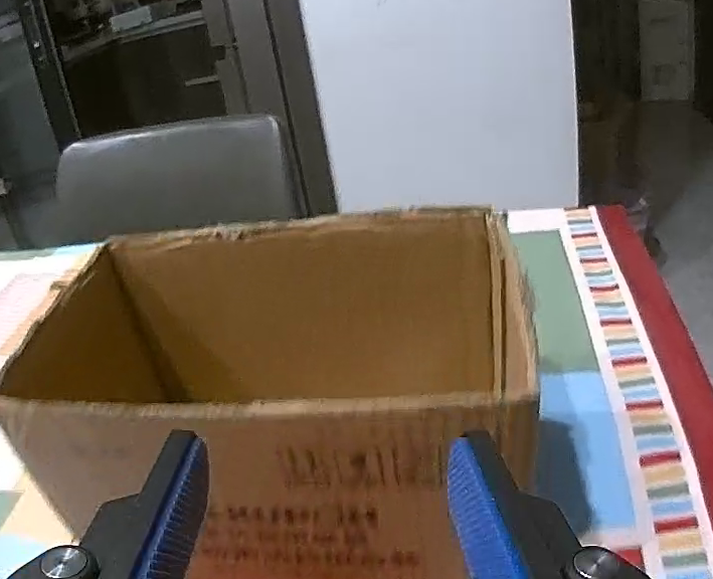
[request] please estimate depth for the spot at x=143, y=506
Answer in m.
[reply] about 0.09 metres
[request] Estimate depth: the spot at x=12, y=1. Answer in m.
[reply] about 1.41 metres
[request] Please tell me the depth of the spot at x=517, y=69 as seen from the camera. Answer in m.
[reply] about 1.29 metres
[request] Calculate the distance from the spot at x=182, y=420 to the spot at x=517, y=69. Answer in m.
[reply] about 1.27 metres
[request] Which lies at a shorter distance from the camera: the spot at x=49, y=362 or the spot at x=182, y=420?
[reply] the spot at x=182, y=420
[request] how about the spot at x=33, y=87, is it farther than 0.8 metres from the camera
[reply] yes
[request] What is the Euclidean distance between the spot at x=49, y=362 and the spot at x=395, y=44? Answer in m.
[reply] about 1.19 metres
